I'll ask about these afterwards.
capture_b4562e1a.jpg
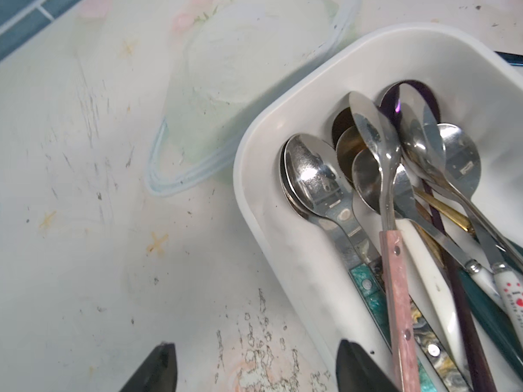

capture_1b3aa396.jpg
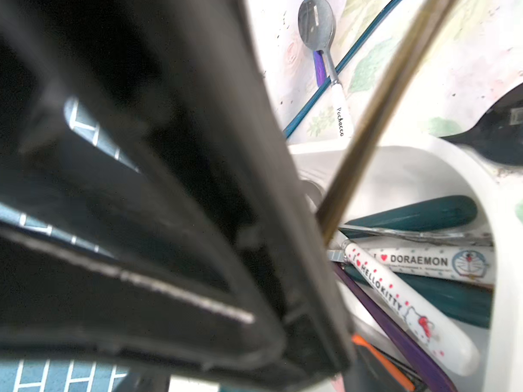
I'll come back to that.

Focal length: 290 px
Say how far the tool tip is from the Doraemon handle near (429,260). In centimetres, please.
10.1

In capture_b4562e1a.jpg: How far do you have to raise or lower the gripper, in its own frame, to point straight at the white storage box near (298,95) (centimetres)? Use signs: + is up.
4.9

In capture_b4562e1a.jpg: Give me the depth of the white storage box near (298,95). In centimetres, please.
19.2

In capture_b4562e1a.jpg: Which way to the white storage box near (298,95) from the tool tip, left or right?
right

